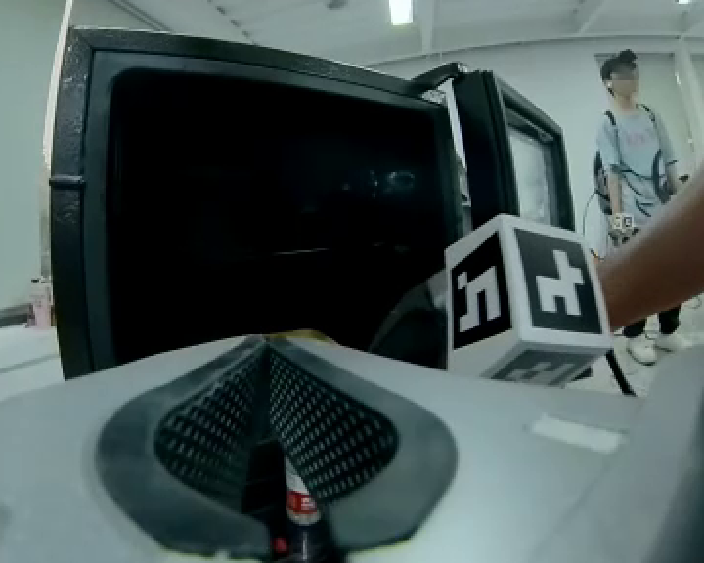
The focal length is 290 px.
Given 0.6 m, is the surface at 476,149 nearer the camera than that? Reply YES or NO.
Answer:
YES
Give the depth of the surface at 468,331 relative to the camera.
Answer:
0.185 m
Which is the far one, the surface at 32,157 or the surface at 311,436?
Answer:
the surface at 32,157
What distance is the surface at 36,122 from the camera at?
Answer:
0.764 m
